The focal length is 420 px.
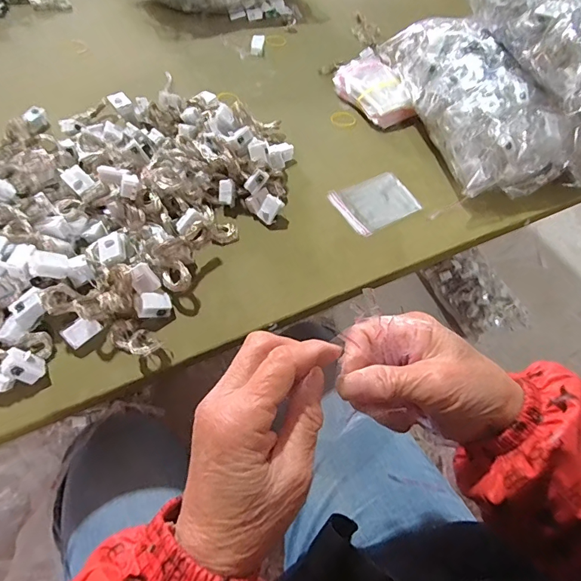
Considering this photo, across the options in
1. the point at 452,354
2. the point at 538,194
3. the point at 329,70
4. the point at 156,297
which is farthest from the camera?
the point at 329,70

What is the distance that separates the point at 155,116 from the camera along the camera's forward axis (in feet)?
1.66

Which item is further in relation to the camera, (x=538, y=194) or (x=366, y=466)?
(x=538, y=194)

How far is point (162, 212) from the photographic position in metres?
0.43

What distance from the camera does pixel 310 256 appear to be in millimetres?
431

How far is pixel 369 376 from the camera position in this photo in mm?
242

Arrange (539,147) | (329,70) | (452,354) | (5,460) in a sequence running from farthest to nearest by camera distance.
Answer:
(5,460) → (329,70) → (539,147) → (452,354)

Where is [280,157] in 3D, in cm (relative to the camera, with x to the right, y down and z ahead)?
(-1.1, -15.4, 48.1)

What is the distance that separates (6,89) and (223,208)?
1.252 feet

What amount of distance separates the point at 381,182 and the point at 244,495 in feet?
1.28

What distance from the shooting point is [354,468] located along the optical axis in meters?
0.41

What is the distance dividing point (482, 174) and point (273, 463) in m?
0.39

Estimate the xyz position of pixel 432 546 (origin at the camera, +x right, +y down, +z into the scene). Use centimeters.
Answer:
(10.9, 19.4, 32.8)

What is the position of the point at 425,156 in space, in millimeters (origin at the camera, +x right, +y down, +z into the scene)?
(176, -174, 526)

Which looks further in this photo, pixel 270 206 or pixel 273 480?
pixel 270 206

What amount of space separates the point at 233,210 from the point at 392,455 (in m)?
0.30

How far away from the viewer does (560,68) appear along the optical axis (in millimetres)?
395

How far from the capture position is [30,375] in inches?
13.62

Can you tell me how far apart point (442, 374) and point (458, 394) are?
0.01 meters

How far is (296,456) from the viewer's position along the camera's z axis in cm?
21.1

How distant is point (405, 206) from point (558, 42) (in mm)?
223

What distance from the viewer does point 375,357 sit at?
25.3 centimetres
